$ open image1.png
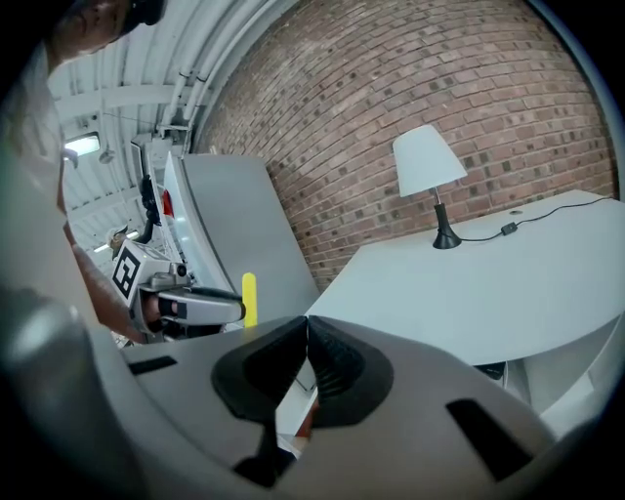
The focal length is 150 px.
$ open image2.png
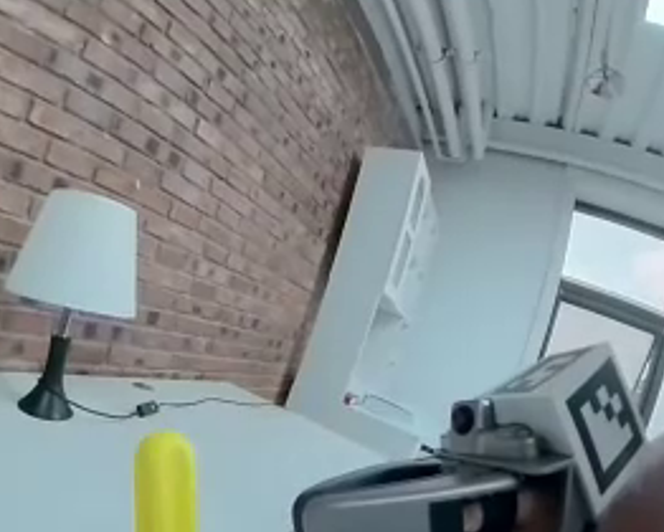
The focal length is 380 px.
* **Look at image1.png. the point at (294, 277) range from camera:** 88 centimetres
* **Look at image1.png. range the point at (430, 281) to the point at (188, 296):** 46 centimetres
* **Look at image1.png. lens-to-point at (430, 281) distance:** 30 centimetres
